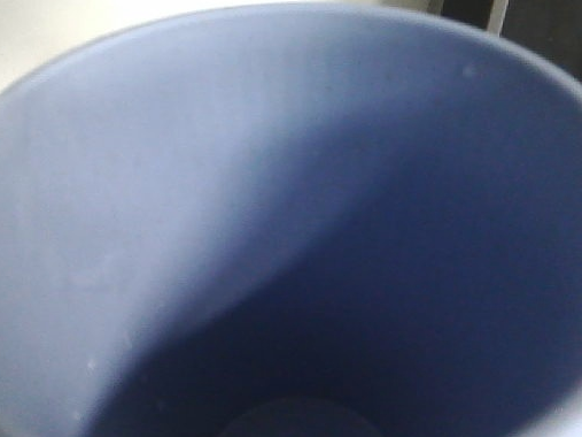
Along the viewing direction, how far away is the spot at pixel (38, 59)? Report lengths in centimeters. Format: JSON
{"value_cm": 33.7}
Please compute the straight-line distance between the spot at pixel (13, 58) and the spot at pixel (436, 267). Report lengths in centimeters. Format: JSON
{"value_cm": 31.4}
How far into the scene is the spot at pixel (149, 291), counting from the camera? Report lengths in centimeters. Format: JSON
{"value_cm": 11.8}
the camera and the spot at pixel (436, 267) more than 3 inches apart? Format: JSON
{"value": true}
